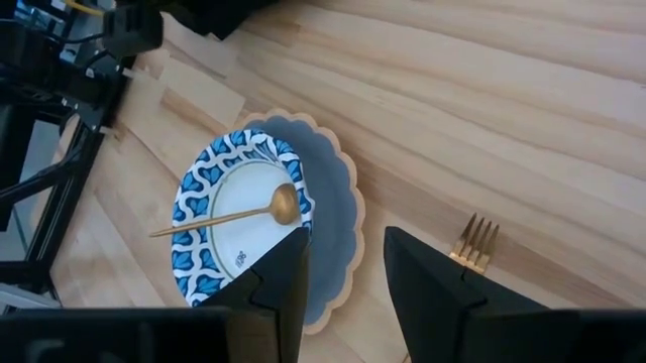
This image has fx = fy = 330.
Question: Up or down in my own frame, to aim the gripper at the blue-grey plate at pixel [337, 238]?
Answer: down

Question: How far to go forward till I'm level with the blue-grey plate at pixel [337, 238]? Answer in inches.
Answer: 6 in

